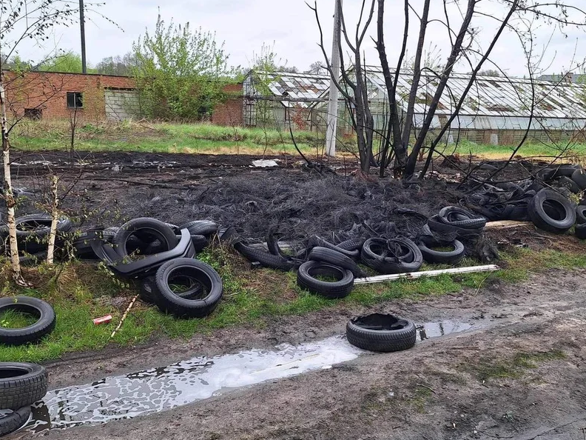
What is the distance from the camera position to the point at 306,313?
6.21 metres

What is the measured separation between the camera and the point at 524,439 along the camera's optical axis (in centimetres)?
370

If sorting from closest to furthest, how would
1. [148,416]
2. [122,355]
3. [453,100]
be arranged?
[148,416] → [122,355] → [453,100]

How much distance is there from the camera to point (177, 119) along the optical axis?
1323 inches

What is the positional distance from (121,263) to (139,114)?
99.9 feet

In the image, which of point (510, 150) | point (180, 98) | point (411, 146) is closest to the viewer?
point (411, 146)

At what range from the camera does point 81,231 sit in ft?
22.5

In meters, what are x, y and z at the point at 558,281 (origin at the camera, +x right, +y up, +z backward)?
(4.00, -0.93, -7.68)

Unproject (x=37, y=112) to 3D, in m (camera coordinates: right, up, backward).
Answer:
(-2.89, 1.21, -6.01)

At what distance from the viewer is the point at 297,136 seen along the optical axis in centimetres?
2720

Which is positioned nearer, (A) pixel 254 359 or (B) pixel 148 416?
(B) pixel 148 416

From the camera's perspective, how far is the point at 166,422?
3.93 metres

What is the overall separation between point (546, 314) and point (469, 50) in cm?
639

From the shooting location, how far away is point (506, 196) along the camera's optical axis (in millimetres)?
10542

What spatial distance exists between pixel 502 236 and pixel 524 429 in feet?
19.1

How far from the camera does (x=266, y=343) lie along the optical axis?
5519 mm

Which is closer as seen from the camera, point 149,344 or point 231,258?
point 149,344

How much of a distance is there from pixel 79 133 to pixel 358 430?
13399 millimetres

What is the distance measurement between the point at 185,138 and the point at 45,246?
1844 centimetres

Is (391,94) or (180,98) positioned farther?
(180,98)

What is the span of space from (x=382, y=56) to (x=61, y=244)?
7697mm

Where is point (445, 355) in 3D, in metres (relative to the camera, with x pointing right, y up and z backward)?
(1.47, -1.31, -4.97)

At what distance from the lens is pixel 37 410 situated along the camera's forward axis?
13.6ft
